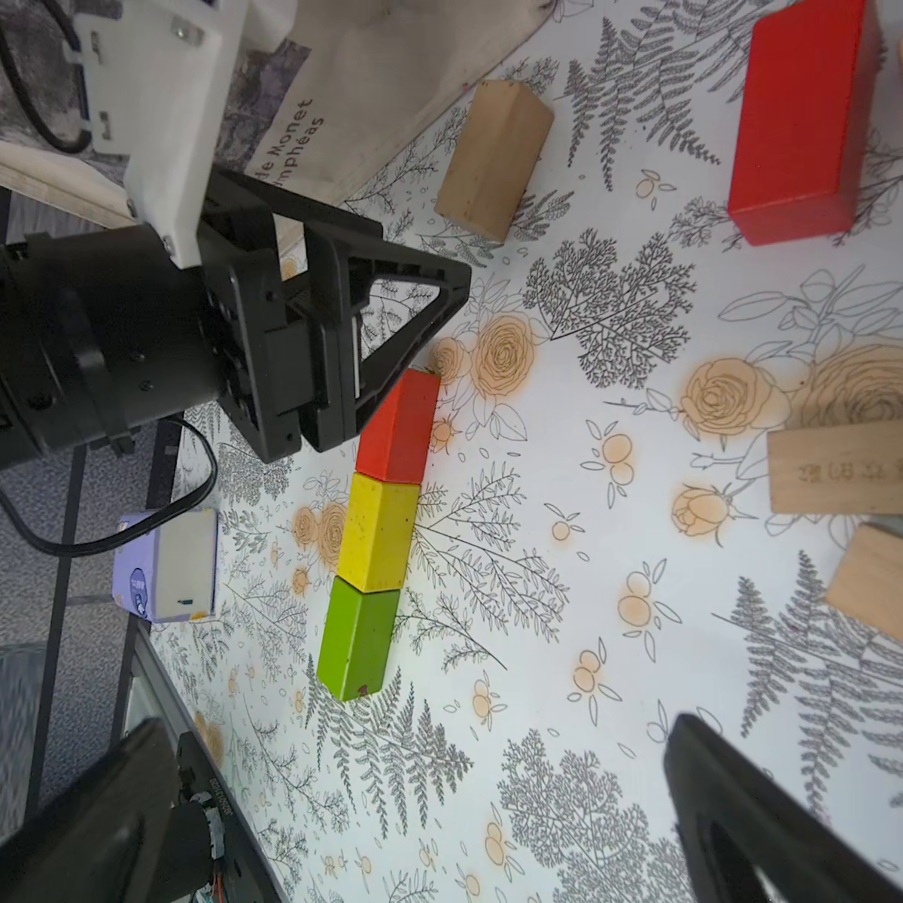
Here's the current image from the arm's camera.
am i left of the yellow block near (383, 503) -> no
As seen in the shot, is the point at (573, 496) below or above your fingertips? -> above
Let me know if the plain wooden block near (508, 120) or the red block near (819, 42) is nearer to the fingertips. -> the red block
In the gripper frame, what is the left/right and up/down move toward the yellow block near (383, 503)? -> left by 0.7 inches and down by 2.4 inches
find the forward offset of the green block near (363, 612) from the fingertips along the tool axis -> about 6.2 inches
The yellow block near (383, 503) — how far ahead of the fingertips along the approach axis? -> about 7.0 inches
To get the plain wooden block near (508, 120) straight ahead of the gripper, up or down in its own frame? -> up
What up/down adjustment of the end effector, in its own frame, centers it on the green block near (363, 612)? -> down by 4.6 inches
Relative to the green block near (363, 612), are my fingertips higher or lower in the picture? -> lower
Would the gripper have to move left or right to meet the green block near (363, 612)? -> left
